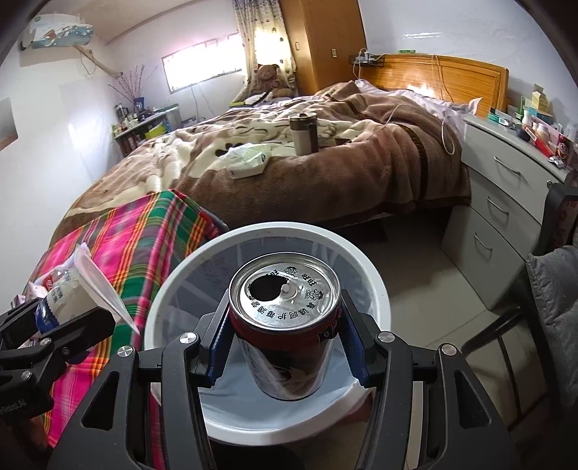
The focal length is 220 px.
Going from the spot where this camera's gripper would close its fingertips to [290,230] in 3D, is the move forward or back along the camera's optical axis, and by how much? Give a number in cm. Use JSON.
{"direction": "forward", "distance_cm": 13.9}

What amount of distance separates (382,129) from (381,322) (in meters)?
0.625

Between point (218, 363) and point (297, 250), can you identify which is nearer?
point (218, 363)

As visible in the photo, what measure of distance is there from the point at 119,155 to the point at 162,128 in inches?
23.94

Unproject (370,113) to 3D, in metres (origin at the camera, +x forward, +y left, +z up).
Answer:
(0.849, -0.398, 0.582)

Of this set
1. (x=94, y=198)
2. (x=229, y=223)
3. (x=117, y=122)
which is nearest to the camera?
(x=229, y=223)

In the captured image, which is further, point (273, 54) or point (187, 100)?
point (187, 100)

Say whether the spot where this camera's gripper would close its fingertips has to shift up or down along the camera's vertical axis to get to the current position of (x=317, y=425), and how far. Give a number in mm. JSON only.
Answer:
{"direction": "down", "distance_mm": 86}

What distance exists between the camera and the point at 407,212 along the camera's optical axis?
62.2 cm

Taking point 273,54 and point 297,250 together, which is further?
point 273,54

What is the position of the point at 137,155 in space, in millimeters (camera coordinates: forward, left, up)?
(1100, 914, 529)

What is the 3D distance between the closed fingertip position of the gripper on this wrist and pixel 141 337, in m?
0.183

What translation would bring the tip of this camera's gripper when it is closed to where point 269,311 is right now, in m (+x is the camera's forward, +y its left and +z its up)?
(-0.046, 0.006, 0.009)

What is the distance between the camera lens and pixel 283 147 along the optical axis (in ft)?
2.250

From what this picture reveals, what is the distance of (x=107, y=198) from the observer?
660 mm

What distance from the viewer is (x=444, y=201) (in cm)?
61.1

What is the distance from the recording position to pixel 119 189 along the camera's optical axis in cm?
71.7

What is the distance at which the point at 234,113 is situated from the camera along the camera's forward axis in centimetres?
139.2

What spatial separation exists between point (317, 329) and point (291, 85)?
270.6cm

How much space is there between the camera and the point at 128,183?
754mm

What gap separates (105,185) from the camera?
0.740 metres

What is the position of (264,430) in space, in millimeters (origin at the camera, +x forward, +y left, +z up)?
(112, 13, -132)

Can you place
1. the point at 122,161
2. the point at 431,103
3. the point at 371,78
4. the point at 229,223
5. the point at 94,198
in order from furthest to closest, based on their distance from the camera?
1. the point at 371,78
2. the point at 122,161
3. the point at 94,198
4. the point at 431,103
5. the point at 229,223

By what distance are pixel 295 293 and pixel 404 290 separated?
2.512 feet

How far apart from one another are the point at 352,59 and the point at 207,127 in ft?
4.661

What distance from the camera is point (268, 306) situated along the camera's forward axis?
0.280 ft

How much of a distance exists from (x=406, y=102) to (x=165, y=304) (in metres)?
0.957
